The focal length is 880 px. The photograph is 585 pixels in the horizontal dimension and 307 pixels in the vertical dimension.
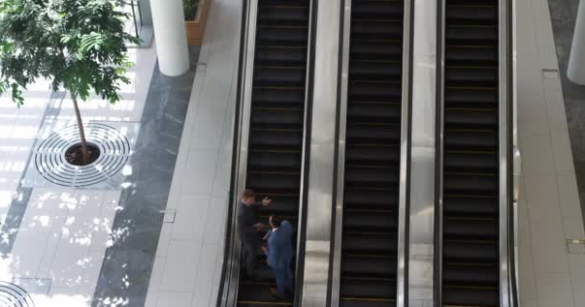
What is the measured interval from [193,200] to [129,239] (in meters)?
1.24

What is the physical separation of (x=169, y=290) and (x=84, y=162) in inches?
136

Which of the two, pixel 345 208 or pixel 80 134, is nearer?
pixel 345 208

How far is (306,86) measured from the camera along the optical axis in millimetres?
13110

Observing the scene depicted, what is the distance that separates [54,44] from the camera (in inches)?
517

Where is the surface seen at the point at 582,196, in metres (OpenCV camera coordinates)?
(4.66, 0.69, 14.15)

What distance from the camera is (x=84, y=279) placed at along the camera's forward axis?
13208 mm

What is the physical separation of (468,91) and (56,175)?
7.00 meters

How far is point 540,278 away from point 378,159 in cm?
298

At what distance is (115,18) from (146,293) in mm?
4241

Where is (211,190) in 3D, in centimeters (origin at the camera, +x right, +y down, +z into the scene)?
(-133, 61, 1457)

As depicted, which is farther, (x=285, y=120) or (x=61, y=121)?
(x=61, y=121)

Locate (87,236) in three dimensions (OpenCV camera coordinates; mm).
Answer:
(-3224, 1314, 13880)

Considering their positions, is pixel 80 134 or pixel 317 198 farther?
pixel 80 134

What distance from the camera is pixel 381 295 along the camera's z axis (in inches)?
476

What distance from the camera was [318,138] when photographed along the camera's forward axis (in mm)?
12399

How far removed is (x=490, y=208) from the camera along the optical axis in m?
12.5

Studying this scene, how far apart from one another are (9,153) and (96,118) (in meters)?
1.68

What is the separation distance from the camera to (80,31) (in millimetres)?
13077

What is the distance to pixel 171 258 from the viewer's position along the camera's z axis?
13.5 m

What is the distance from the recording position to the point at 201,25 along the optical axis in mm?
17782
